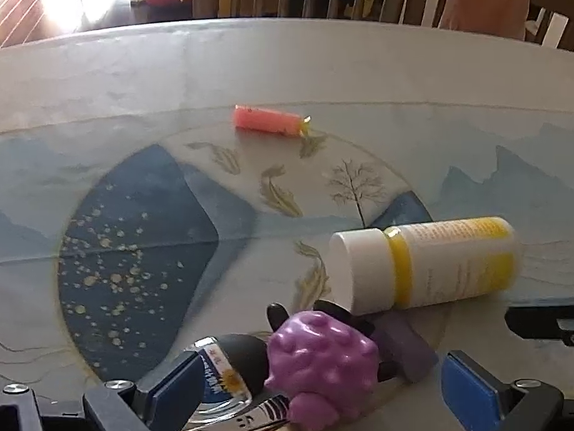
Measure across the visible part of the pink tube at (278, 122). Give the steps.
Real size ≈ 5.8 cm
Edge pixels: (233, 116), (308, 127)
Apparent size = √((308 − 233)² + (127 − 116)²) = 76 px
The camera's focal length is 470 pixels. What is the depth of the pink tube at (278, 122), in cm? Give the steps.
Distance from the camera = focal length × real size ÷ apparent size = 470 × 5.8 ÷ 76 = 35.9 cm
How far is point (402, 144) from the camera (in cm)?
36.0
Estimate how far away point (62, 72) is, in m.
0.38
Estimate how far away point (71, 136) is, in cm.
32.0
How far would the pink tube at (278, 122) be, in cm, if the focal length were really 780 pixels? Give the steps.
Distance from the camera = focal length × real size ÷ apparent size = 780 × 5.8 ÷ 76 = 59.5 cm
